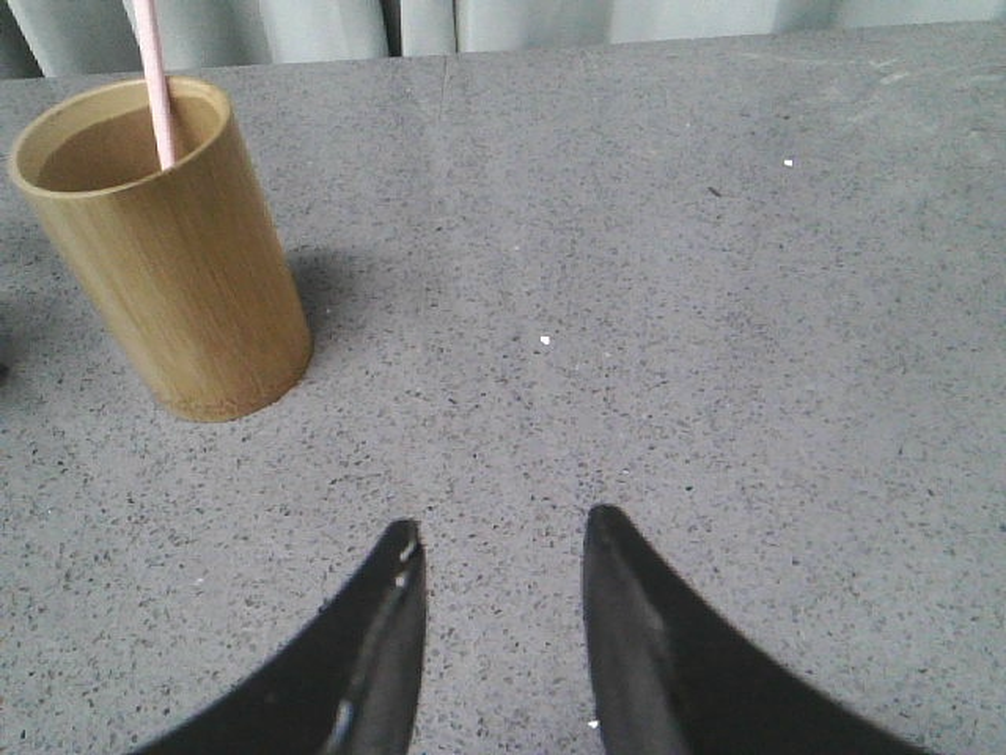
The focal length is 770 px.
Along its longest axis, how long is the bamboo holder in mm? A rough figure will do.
145 mm.
